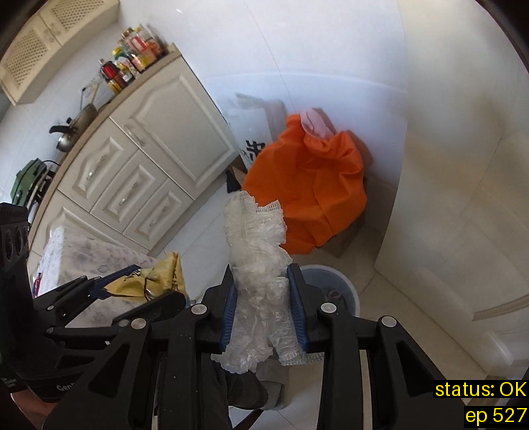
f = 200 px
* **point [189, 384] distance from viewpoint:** 3.8 centimetres.
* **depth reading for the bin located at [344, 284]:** 48.3 centimetres.
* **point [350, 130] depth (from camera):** 44.0 centimetres.
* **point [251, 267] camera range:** 9.8 centimetres.
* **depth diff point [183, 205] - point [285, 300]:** 99.7 centimetres.
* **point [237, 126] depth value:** 63.5 centimetres.
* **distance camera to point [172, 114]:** 78.6 centimetres.
